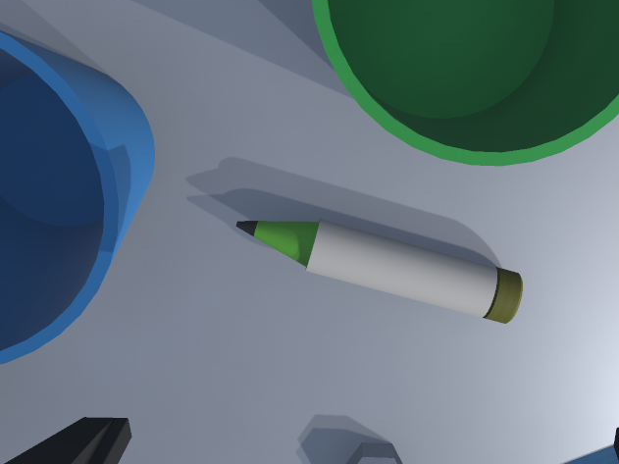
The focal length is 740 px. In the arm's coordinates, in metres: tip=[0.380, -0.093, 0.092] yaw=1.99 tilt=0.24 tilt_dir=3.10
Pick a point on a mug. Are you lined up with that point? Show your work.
Mug: at (493, 66)
Spot straight below the gripper: (359, 281)
Error right in the picture: about 0.044 m
Error up in the picture: about 0.068 m
Picture right, in the arm's axes = (cos(yaw), sin(yaw)) = (cos(1.99), sin(1.99)) = (-0.407, 0.913)
Picture up, in the arm's axes = (-sin(yaw), cos(yaw)) = (-0.913, -0.407)
Move = error right * picture right + error up * picture up = 0.044 * (-0.407, 0.913) + 0.068 * (-0.913, -0.407) = (-0.080, 0.012) m
Goal = tip + move = (0.380, -0.093) + (-0.080, 0.012) = (0.300, -0.081) m
Length of the move = sqrt((-0.080)^2 + 0.012^2) = 0.081 m
Lined up (within 0.02 m)? 0.081 >= 0.02, so no
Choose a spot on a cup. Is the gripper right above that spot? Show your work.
Cup: at (62, 187)
Spot straight below the gripper: (359, 281)
Error right in the picture: about -0.092 m
Error up in the picture: about 0.029 m
Picture right, in the arm's axes = (cos(yaw), sin(yaw)) = (cos(1.99), sin(1.99)) = (-0.407, 0.913)
Picture up, in the arm's axes = (-sin(yaw), cos(yaw)) = (-0.913, -0.407)
Move = error right * picture right + error up * picture up = -0.092 * (-0.407, 0.913) + 0.029 * (-0.913, -0.407) = (0.011, -0.096) m
Goal = tip + move = (0.380, -0.093) + (0.011, -0.096) = (0.391, -0.189) m
Length of the move = sqrt(0.011^2 + (-0.096)^2) = 0.097 m
Lined up (within 0.02 m)? 0.097 >= 0.02, so no
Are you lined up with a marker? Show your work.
Marker: at (394, 266)
Spot straight below the gripper: (359, 281)
Error right in the picture: about 0.011 m
Error up in the picture: about 0.006 m
Picture right, in the arm's axes = (cos(yaw), sin(yaw)) = (cos(1.99), sin(1.99)) = (-0.407, 0.913)
Picture up, in the arm's axes = (-sin(yaw), cos(yaw)) = (-0.913, -0.407)
Move = error right * picture right + error up * picture up = 0.011 * (-0.407, 0.913) + 0.006 * (-0.913, -0.407) = (-0.010, 0.008) m
Goal = tip + move = (0.380, -0.093) + (-0.010, 0.008) = (0.370, -0.085) m
Length of the move = sqrt((-0.010)^2 + 0.008^2) = 0.013 m
Lined up (within 0.02 m)? 0.013 < 0.02, so yes
